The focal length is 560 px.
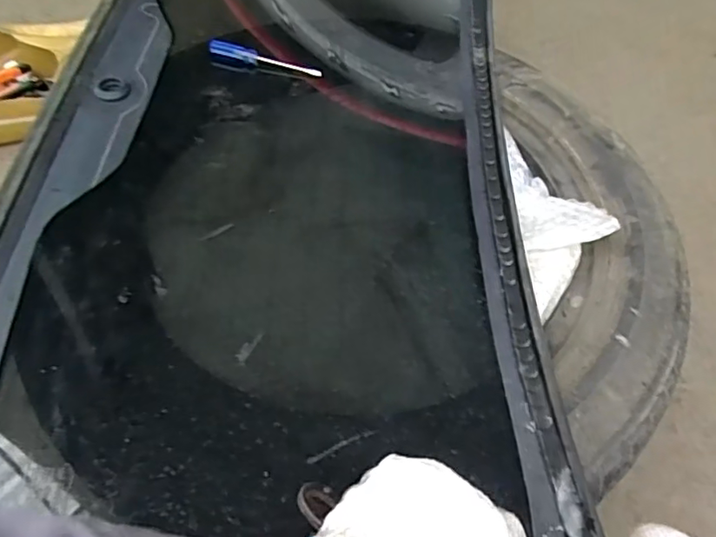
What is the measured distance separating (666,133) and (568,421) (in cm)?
68.3

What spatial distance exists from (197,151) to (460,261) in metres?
0.273

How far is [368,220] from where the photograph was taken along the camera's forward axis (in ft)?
1.664

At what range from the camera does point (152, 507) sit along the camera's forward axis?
347mm

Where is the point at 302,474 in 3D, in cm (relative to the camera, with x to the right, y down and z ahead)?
(-3.6, 13.3, 36.5)

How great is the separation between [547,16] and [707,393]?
754 mm

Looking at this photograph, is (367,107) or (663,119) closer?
(367,107)

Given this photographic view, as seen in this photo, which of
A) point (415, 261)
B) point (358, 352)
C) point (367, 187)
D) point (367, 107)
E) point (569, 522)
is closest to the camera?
point (569, 522)

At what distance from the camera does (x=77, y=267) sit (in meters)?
0.455

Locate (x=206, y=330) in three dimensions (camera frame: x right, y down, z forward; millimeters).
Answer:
(-116, 47, 430)

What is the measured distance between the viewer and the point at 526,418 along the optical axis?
0.391 meters

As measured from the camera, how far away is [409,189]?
535 mm

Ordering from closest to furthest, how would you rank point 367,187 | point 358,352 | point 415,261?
point 358,352 < point 415,261 < point 367,187

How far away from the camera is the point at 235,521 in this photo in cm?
34.6

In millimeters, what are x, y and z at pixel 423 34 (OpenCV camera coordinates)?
(77, -276, 663)

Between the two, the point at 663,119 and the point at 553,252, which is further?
the point at 663,119

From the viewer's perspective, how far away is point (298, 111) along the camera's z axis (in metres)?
0.584

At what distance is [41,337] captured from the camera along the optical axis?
0.416 meters

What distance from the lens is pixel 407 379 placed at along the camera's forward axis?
1.357 feet

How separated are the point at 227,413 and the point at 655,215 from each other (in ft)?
1.343

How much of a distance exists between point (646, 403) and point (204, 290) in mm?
347

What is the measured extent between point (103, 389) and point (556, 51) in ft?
3.070
